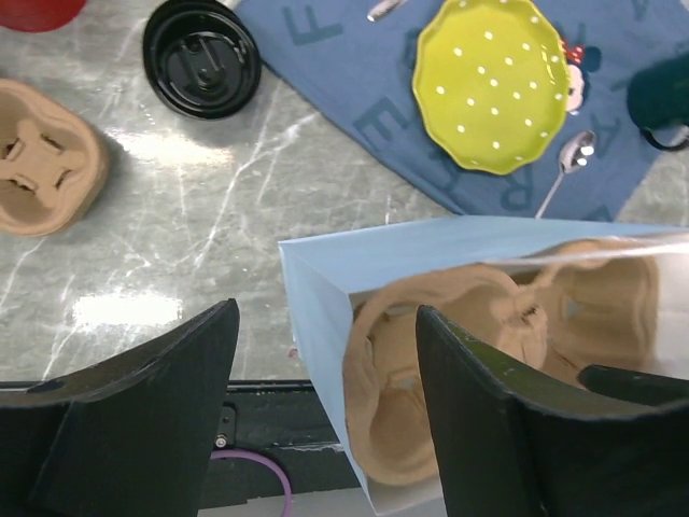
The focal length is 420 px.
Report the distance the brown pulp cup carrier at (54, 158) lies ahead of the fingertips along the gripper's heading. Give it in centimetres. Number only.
21.1

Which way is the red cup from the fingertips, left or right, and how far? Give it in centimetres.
left by 24.7

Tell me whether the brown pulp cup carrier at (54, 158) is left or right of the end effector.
left

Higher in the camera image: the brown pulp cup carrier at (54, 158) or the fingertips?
the brown pulp cup carrier at (54, 158)

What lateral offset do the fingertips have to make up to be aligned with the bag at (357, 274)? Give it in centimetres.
right by 1.3

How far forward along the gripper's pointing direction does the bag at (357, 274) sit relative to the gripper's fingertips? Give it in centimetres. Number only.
5.3

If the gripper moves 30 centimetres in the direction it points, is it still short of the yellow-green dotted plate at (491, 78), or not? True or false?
true

